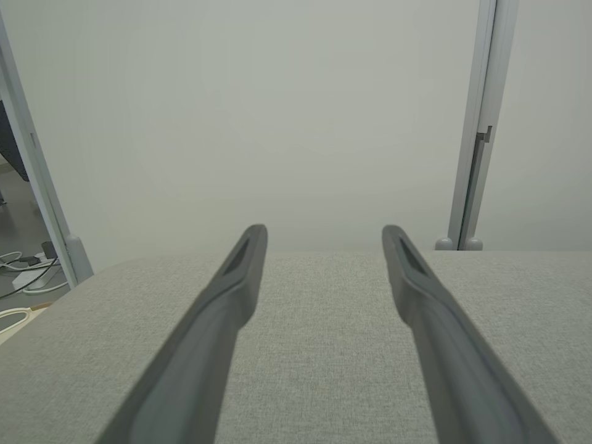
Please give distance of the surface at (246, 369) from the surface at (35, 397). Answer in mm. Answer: That's roughly 170 millimeters.
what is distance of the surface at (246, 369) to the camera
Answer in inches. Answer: About 10.0 inches.
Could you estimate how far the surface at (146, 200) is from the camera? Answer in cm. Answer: The camera is 76.8 centimeters from the surface at (146, 200).
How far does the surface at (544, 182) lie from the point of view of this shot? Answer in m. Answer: The surface at (544, 182) sits about 0.588 meters away.
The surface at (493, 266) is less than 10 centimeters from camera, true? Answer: No.
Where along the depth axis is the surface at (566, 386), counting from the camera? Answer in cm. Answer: About 19.8 centimeters.
